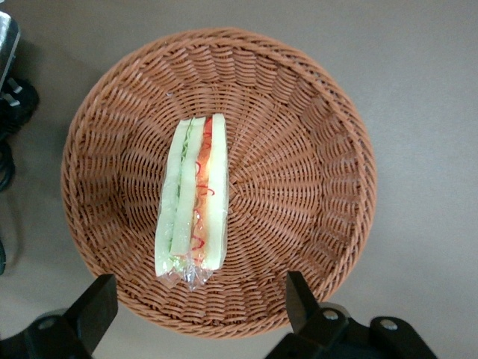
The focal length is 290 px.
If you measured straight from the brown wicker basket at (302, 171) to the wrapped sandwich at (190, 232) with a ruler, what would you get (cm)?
14.4 cm
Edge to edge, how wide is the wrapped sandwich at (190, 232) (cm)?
5.3 cm
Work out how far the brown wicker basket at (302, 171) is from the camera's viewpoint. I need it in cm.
30.1 cm
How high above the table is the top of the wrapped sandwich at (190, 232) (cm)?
13.2 cm
